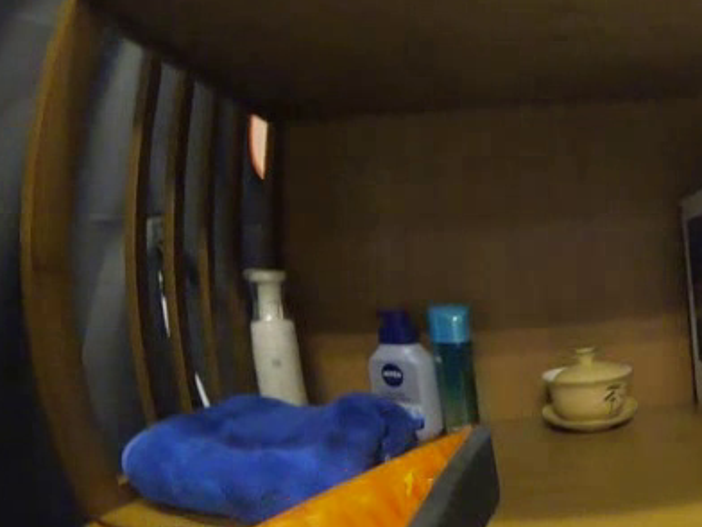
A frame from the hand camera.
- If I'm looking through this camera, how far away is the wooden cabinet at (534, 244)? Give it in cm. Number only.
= 53.9
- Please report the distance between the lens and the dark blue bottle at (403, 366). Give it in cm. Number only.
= 50.4
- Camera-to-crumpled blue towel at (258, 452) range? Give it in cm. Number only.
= 33.7
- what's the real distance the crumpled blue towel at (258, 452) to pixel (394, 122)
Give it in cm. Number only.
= 39.8
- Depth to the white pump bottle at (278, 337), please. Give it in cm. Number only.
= 53.2
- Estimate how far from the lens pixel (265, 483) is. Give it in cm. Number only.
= 30.3
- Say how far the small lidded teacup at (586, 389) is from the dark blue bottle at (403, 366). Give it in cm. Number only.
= 15.6
